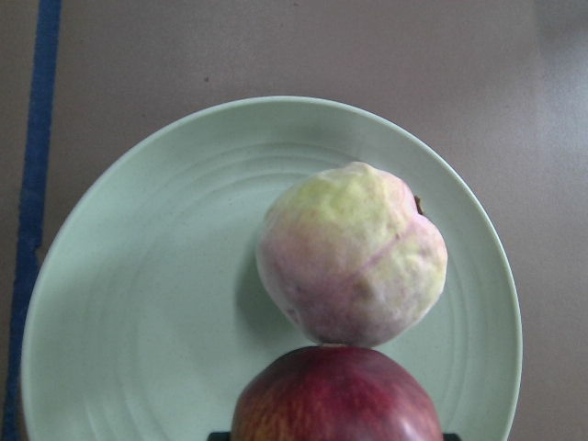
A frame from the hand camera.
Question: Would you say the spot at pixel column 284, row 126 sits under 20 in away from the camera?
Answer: yes

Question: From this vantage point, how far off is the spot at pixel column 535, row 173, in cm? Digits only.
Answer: 27.0

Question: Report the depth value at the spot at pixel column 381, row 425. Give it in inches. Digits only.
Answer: 4.6

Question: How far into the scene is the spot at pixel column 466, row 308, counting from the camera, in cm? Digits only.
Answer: 22.9

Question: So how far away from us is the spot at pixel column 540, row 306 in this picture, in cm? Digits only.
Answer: 25.9

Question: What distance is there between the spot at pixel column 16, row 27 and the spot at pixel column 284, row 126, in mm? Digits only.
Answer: 136

